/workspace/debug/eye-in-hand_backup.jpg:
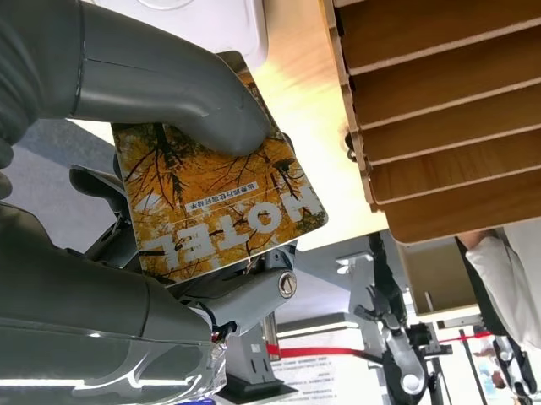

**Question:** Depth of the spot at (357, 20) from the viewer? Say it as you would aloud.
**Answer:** seven inches

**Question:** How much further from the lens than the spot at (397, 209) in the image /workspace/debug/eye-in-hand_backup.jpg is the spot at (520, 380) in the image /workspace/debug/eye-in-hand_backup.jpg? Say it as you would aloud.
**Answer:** one hundred sixteen inches

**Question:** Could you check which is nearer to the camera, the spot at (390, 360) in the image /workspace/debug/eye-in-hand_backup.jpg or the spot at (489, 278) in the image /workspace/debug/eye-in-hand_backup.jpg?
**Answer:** the spot at (489, 278) in the image /workspace/debug/eye-in-hand_backup.jpg

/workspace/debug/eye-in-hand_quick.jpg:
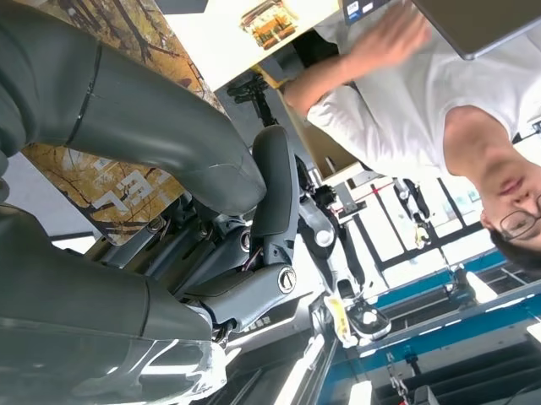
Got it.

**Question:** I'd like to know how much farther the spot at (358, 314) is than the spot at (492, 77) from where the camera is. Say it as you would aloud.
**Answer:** fifty inches

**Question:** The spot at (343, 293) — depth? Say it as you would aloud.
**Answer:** seventy-three inches

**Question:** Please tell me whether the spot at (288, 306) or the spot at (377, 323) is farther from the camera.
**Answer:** the spot at (288, 306)

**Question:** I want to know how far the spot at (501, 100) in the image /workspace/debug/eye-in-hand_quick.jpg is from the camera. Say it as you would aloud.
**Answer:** thirty inches

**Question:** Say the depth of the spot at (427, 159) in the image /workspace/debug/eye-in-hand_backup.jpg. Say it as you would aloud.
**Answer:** eight inches

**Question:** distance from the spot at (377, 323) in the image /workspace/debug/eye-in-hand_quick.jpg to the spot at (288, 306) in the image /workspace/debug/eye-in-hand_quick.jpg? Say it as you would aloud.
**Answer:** two hundred twenty-two inches

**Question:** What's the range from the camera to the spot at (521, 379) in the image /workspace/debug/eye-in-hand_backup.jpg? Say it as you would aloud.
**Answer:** one hundred twenty-five inches

